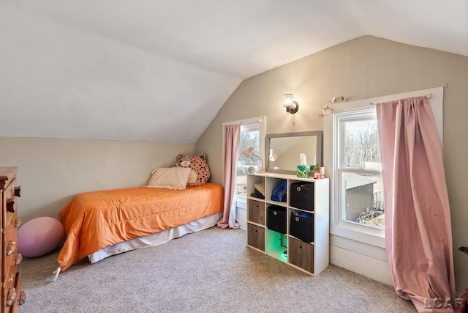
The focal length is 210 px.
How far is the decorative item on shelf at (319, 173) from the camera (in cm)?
233.2
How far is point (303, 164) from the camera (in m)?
2.410
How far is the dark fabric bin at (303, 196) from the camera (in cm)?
227.3
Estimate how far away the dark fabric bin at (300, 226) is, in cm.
225.8
